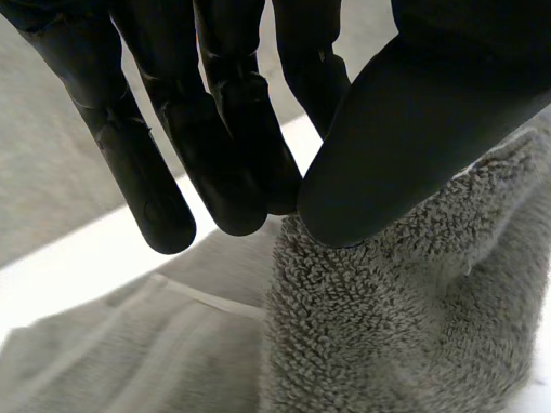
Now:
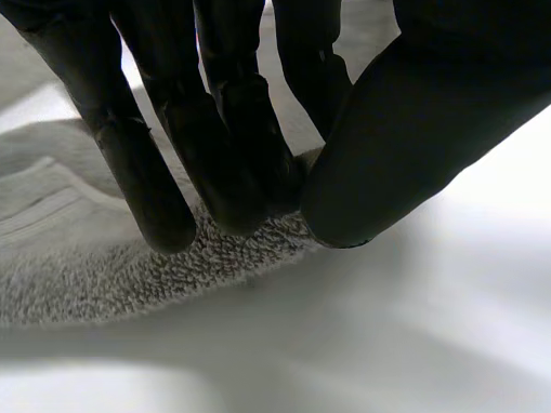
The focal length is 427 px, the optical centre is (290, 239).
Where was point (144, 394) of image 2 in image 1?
out of view
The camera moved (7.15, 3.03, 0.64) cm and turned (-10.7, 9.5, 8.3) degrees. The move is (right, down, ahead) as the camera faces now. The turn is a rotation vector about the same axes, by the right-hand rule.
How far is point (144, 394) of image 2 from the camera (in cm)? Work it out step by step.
Same point in image 1: out of view, so can't triangulate
Depth by eye: about 29.9 cm
